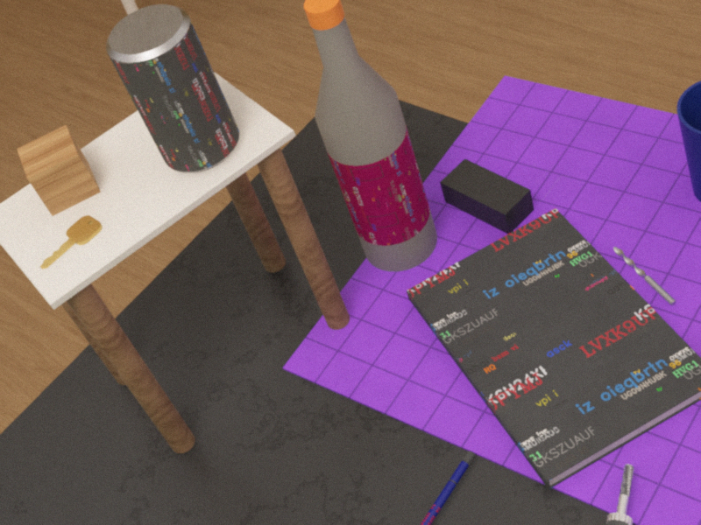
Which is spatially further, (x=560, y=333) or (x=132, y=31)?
(x=560, y=333)

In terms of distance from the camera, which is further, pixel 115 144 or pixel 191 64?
pixel 115 144

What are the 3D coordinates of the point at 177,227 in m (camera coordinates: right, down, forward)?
(-0.358, -0.072, 2.239)

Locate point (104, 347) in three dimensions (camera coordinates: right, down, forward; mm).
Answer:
(-199, 69, 877)

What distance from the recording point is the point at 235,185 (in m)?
1.024

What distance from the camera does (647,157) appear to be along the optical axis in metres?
1.092

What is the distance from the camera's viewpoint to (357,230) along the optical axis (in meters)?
1.057

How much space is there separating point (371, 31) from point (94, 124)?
68.7cm

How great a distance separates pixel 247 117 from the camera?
0.898 m

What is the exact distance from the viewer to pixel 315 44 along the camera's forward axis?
2.533 meters

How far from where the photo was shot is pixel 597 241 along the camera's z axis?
1.038 meters

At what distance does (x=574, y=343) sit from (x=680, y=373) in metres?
0.094

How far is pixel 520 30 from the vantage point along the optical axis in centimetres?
237.7

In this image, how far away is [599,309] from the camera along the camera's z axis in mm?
968

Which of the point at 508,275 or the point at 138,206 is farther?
the point at 508,275

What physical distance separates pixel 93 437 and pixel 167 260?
1.164 m

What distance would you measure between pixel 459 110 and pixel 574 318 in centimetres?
133.8
